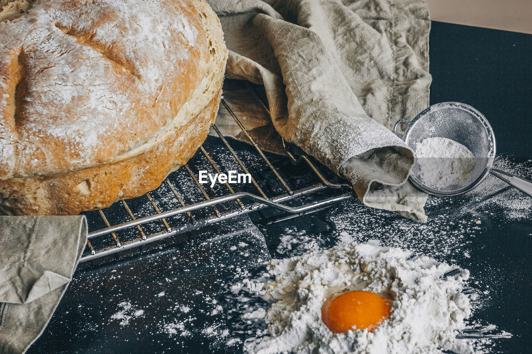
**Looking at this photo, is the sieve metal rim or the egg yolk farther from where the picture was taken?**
sieve metal rim

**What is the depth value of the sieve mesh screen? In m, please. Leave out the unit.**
0.518

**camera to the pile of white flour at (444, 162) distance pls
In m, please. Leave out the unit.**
0.507

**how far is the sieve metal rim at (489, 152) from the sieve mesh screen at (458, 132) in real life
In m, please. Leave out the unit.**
0.030

